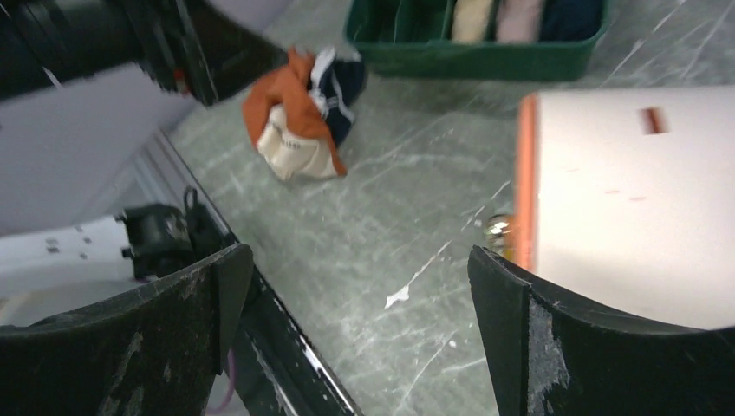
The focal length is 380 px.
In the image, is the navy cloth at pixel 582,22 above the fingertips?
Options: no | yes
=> yes
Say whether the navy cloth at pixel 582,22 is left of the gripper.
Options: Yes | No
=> No
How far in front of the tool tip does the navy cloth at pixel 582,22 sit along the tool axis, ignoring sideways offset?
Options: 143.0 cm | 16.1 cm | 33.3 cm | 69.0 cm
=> 33.3 cm
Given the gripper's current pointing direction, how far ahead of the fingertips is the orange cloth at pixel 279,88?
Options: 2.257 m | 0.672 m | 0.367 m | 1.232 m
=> 0.367 m
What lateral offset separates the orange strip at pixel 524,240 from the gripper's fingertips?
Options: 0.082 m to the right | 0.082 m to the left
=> 0.082 m to the right
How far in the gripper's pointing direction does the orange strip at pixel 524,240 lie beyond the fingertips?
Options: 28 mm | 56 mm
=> 28 mm
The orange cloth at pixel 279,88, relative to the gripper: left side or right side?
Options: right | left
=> left
